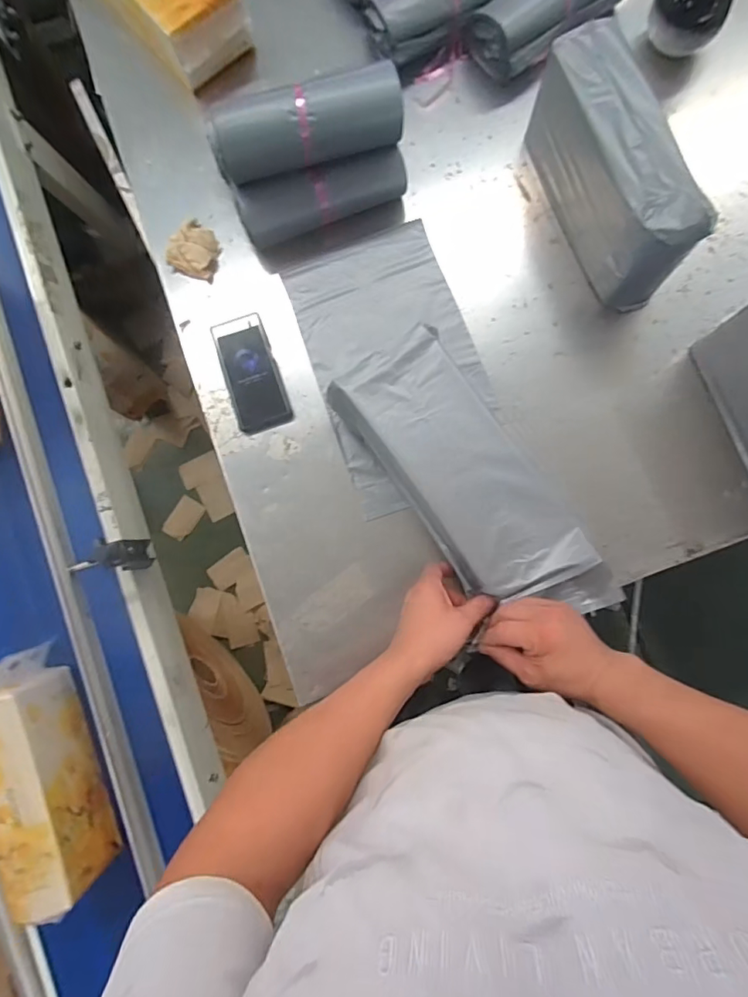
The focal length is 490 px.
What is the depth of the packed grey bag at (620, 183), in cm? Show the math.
Opposite edges: (550, 50), (667, 277)
Actual size across the view ≈ 33.5 cm
Apparent size = √((667 - 550)² + (277 - 50)²) = 255 px
Depth = focal length · actual size / apparent size = 490 · 33.5 / 255 = 64.4 cm
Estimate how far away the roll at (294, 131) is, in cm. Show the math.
Opposite edges: (211, 146), (403, 97)
Actual size across the view ≈ 25.3 cm
Apparent size = √((403 - 211)² + (146 - 97)²) = 198 px
Depth = focal length · actual size / apparent size = 490 · 25.3 / 198 = 62.6 cm
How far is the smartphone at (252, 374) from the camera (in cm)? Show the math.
Opposite edges: (234, 319), (269, 430)
Actual size across the view ≈ 16.5 cm
Apparent size = √((269 - 234)² + (430 - 319)²) = 116 px
Depth = focal length · actual size / apparent size = 490 · 16.5 / 116 = 69.7 cm
